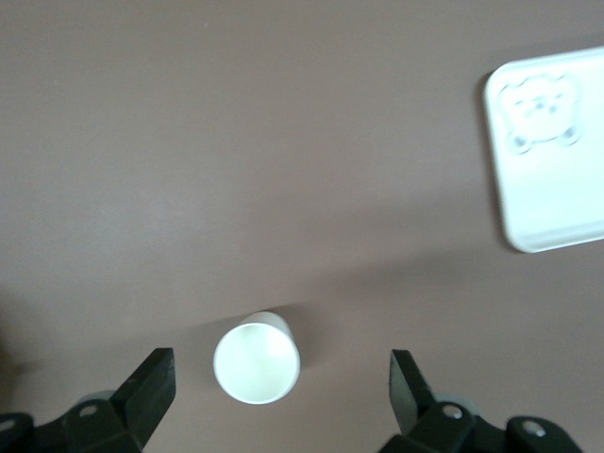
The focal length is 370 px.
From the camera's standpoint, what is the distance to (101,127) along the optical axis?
0.401 m

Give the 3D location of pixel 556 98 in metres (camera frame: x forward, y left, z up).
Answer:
(0.433, -0.300, 0.158)

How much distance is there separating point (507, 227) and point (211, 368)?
38.2cm

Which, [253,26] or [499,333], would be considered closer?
[253,26]

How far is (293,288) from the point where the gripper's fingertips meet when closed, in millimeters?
257

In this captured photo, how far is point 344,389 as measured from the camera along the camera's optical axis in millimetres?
429

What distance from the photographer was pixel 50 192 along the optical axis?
40.0 centimetres

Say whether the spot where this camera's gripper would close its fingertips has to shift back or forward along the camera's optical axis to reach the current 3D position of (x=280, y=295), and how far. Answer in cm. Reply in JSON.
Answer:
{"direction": "forward", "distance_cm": 25.7}

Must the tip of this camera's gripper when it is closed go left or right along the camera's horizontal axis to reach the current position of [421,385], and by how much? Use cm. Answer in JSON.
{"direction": "right", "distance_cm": 4.9}

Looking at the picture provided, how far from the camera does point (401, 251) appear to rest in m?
0.428

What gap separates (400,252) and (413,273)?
29 millimetres

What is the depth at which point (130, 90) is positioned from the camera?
40.2 cm

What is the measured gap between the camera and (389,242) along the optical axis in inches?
16.81

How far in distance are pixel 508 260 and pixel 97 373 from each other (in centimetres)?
49.6

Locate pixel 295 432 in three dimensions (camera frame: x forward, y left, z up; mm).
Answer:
(427, 11, -238)

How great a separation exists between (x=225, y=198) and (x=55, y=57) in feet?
0.782

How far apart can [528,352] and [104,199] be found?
0.530 m

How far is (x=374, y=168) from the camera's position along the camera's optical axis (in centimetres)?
42.3

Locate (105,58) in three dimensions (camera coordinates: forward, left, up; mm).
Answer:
(399, 220, 190)

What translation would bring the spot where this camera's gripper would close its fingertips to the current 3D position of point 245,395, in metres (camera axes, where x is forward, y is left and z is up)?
(0.178, 0.045, -0.093)

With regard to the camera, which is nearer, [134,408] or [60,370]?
[134,408]

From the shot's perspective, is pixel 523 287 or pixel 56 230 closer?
pixel 56 230

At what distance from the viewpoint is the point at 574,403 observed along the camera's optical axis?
0.449 metres

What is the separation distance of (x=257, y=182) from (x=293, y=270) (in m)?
0.108

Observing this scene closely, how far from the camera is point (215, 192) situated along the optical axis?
41.2 centimetres
